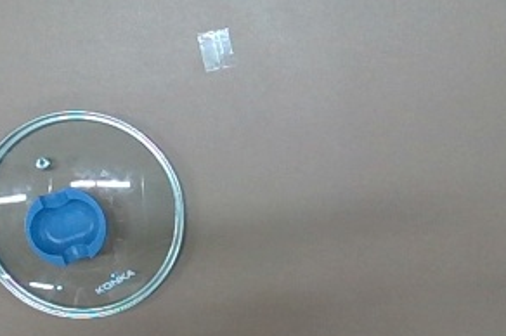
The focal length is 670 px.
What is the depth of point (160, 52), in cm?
52.4
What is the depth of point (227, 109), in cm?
53.3
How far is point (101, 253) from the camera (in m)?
0.557
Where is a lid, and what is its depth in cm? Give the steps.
Position in the image: (78, 215)
Opposite edges: (78, 111), (78, 317)
Apparent size = 317 - 111 = 206 px
True size ≈ 17.1 cm
Depth = focal length * true size / apparent size = 670 * 17.1 / 206 = 55.6 cm
